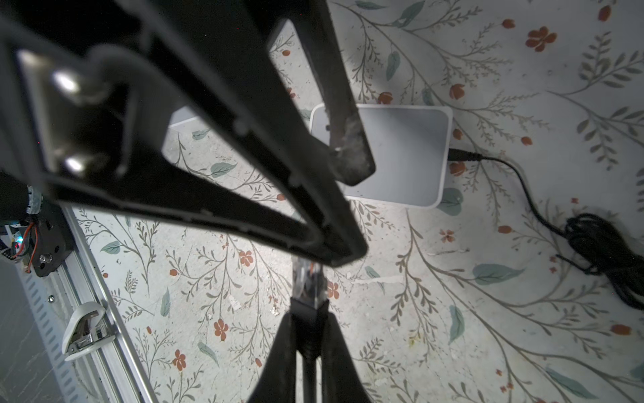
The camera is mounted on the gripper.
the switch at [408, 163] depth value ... 16 centimetres
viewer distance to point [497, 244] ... 17 centimetres
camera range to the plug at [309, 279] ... 8 centimetres
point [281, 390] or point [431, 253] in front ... point [281, 390]
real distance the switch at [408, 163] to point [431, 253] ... 7 centimetres
